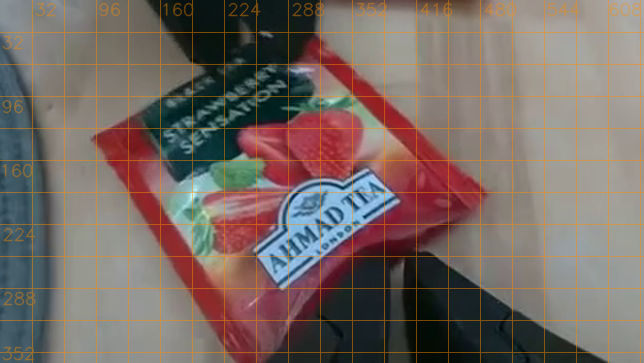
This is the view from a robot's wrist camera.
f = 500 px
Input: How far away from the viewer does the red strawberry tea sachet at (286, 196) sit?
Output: 4.4 in
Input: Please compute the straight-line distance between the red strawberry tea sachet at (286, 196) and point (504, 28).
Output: 2.8 in
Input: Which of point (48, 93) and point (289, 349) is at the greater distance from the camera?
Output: point (48, 93)
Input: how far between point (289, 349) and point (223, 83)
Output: 3.1 in
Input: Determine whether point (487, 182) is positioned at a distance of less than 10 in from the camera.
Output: yes
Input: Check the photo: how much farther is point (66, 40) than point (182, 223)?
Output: 1.3 in
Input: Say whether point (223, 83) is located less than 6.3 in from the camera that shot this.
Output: yes
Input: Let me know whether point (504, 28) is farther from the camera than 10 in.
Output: no
